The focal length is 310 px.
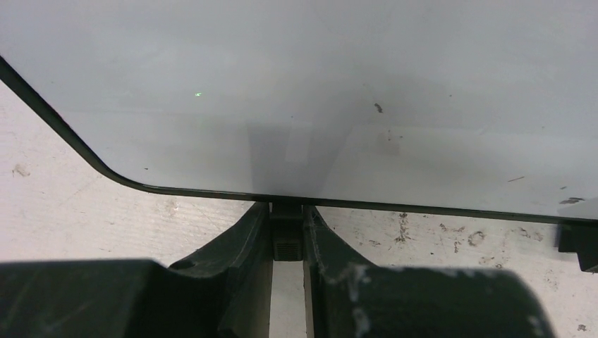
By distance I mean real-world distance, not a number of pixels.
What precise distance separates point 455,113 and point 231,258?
0.070m

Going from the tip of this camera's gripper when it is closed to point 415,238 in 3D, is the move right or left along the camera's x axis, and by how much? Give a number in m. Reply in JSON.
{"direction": "right", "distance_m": 0.066}

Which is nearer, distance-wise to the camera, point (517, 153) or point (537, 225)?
point (517, 153)

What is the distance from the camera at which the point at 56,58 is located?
72 mm

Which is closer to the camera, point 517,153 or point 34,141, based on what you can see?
point 517,153

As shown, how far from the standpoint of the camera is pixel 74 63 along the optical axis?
74 millimetres

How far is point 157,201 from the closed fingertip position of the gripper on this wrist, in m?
0.067

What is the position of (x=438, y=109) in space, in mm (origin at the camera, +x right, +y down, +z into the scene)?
(37, -17, 79)

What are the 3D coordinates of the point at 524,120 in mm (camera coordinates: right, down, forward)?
(60, -14, 80)

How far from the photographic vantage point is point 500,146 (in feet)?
0.295

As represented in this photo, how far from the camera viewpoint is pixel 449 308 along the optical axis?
3.1 cm

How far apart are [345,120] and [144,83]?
5.3cm

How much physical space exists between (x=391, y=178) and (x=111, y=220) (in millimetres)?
140

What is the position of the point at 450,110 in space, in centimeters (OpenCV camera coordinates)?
(4.0, -1.6, 7.9)

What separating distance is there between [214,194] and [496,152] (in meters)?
0.103

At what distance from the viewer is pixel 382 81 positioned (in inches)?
2.85

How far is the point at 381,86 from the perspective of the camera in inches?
2.91

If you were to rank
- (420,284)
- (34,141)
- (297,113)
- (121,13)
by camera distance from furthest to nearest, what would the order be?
(34,141)
(297,113)
(121,13)
(420,284)

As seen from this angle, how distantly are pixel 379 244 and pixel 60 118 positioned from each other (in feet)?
0.464

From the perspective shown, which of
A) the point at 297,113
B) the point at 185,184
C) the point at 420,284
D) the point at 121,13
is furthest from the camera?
the point at 185,184

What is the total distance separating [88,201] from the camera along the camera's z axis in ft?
0.511

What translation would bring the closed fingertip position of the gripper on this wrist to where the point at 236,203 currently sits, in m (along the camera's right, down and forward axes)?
(-0.026, -0.001, 0.006)

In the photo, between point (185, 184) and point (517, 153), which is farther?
point (185, 184)

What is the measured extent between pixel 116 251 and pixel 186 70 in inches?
5.03

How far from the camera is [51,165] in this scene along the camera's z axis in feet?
0.505

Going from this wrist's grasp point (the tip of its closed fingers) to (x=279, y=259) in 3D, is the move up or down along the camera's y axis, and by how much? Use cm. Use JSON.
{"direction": "down", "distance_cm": 2.2}

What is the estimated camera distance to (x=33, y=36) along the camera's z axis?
6.8 cm
